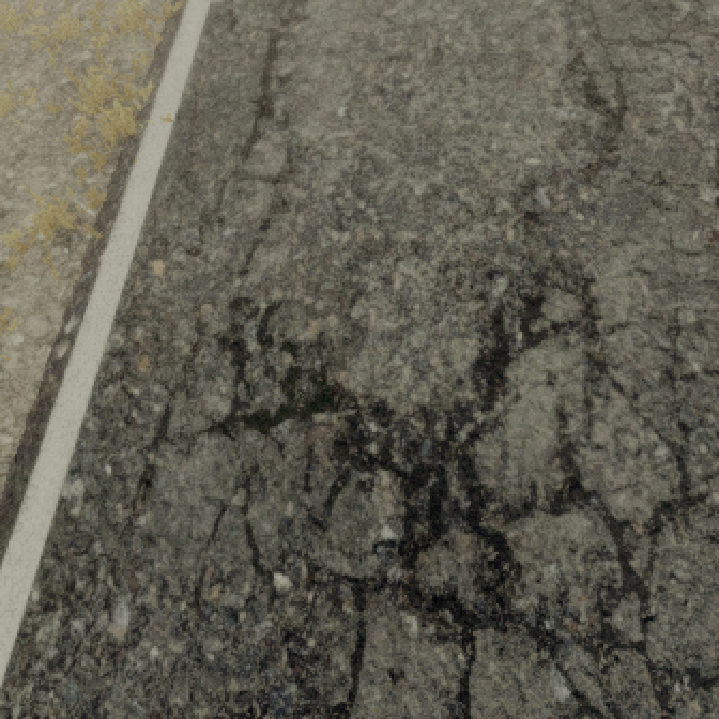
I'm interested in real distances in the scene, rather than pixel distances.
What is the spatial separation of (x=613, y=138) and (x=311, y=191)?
1539 millimetres

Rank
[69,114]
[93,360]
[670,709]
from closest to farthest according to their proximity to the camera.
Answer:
[670,709] → [93,360] → [69,114]

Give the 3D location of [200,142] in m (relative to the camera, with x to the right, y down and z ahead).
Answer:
(-0.90, -1.22, 3.64)

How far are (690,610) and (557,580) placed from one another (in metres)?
0.44

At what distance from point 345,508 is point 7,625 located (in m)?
1.42

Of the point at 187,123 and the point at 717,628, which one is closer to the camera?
the point at 717,628

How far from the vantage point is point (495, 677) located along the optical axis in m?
2.62

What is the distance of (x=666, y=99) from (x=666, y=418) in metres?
1.69

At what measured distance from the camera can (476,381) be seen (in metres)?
2.99

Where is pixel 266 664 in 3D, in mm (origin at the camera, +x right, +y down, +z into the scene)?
(-351, 1078, 2696)

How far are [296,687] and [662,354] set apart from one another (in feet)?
6.32

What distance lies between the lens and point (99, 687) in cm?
273

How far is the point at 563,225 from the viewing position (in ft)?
10.6

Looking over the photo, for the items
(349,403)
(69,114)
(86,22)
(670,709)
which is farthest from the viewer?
(86,22)

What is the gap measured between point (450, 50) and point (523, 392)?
6.63 feet

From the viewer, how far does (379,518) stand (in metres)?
2.84

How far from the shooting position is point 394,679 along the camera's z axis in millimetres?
2641

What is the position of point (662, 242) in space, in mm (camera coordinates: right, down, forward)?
(1366, -550, 3149)

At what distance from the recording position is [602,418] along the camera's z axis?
9.49ft

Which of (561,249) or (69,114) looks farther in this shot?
(69,114)

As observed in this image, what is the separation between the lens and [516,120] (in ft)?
11.4

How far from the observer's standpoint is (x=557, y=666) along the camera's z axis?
2610 millimetres

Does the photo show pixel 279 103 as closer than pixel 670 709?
No
